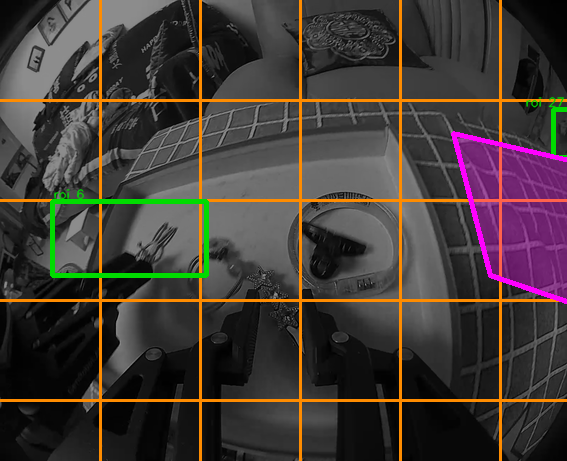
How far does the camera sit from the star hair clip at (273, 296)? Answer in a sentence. It's about 13.3 centimetres away.
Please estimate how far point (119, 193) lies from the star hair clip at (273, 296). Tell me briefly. ~21.6 centimetres
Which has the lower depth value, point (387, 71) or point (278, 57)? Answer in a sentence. Point (387, 71) is closest.
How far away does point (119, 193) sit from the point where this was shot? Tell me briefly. 20.4 centimetres.
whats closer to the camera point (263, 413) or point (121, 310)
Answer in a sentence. Point (263, 413) is the nearer one.
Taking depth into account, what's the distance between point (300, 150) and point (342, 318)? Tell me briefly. Close to 13.3 centimetres.
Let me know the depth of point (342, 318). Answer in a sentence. I'd say 12.1 centimetres.
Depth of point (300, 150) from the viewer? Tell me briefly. About 17.1 centimetres from the camera.
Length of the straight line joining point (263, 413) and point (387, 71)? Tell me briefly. Best guess: 71.3 centimetres.
